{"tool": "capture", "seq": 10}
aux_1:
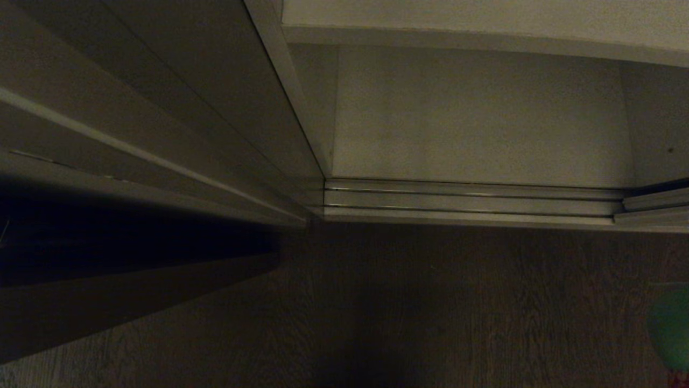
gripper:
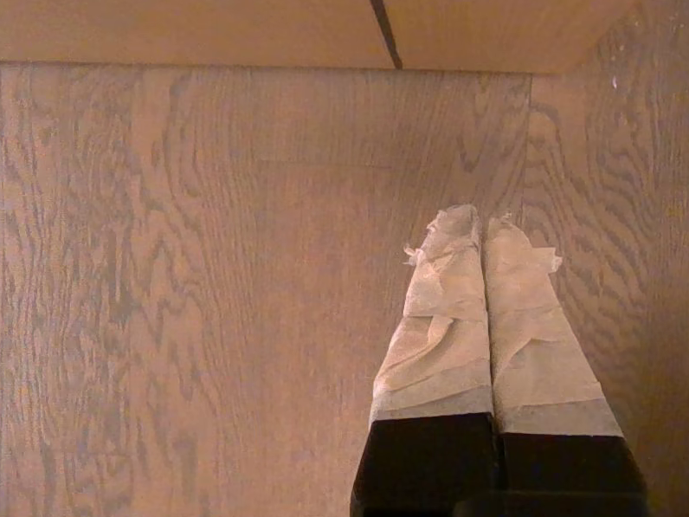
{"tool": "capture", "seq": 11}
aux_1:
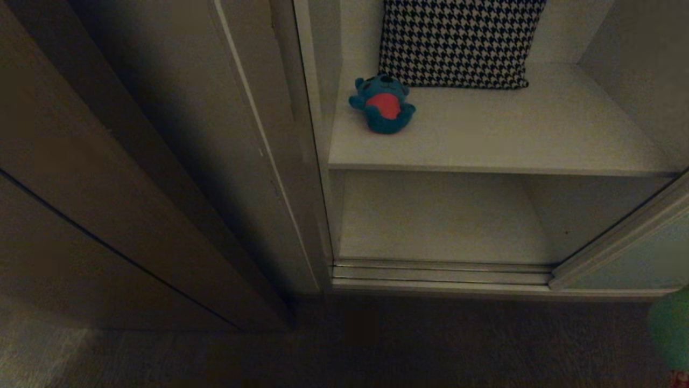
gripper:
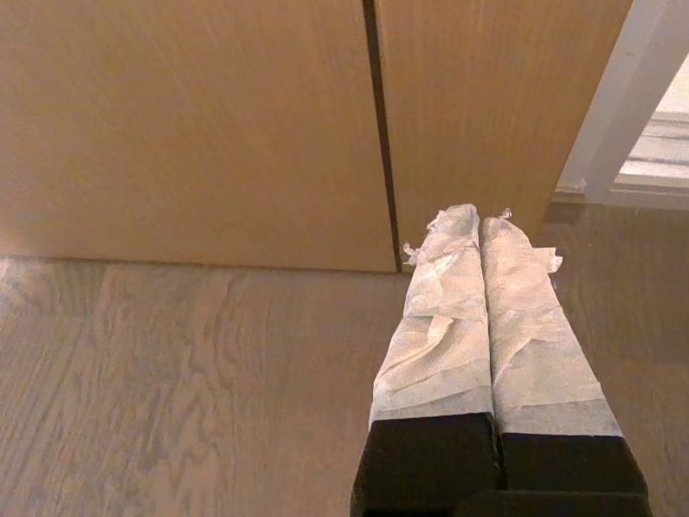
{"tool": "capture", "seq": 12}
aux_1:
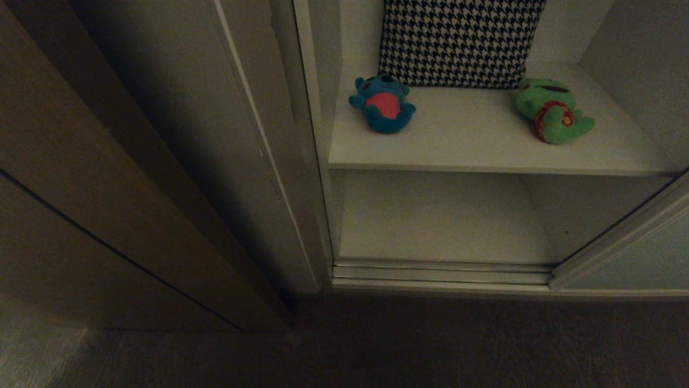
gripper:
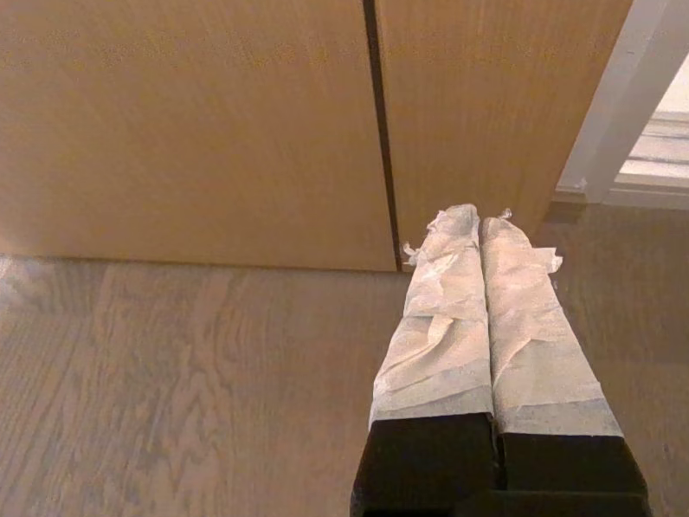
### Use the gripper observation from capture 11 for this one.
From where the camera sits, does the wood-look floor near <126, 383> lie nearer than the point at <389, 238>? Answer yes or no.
no

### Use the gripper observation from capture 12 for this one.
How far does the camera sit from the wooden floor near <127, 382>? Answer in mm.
760 millimeters

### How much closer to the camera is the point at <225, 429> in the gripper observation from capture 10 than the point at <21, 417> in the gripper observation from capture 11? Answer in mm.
135 millimeters

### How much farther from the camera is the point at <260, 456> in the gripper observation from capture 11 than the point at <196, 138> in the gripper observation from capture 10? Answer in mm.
109 millimeters

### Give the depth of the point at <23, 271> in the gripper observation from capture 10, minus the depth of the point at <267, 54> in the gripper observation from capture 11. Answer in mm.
247 millimeters

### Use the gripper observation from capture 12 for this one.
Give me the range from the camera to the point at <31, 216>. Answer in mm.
702 millimeters

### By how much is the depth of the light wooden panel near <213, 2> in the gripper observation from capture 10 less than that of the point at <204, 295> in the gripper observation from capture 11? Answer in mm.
427 millimeters

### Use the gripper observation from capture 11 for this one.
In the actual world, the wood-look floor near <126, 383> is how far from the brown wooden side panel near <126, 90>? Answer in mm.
436 millimeters

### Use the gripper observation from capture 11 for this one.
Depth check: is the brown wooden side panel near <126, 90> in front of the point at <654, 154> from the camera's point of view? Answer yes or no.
yes

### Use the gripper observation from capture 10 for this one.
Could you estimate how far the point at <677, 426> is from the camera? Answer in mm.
547 millimeters

